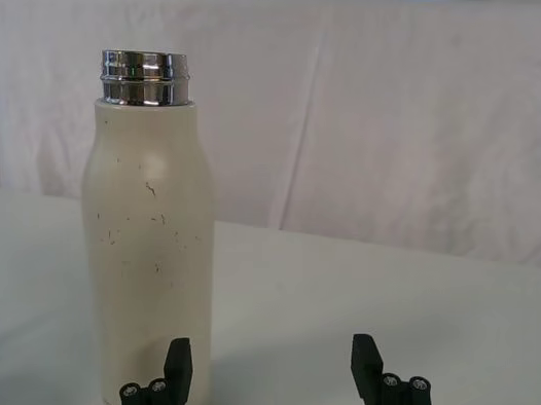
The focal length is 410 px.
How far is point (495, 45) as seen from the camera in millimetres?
511

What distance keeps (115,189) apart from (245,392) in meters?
0.187

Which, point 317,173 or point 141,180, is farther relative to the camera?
point 317,173

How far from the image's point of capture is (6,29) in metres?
0.619

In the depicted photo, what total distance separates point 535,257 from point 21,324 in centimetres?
64.4

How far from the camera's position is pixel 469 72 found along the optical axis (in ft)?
1.716

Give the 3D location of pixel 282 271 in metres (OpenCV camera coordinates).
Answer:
(0.013, 0.079, 0.460)

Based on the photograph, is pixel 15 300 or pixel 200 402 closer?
pixel 200 402

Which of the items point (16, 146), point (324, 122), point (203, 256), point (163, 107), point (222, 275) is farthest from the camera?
point (16, 146)

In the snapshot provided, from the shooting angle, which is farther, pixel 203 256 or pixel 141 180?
pixel 203 256

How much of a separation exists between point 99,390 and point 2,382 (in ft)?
0.228

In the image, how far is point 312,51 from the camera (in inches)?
21.25

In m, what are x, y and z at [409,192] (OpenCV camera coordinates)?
(0.195, -0.013, 0.576)

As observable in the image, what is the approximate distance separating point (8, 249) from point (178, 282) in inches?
14.45

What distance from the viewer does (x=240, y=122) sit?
58.6cm

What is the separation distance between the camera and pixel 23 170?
692 mm

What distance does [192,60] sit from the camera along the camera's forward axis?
577 millimetres

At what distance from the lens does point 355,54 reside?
53.3 cm

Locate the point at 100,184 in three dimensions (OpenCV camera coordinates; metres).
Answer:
(-0.078, -0.008, 0.182)

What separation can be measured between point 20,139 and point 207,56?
1.199 ft

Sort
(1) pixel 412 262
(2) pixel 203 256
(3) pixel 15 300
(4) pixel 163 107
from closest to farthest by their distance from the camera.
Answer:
(4) pixel 163 107 → (2) pixel 203 256 → (3) pixel 15 300 → (1) pixel 412 262

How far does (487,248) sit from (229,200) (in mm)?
382

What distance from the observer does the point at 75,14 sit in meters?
0.592
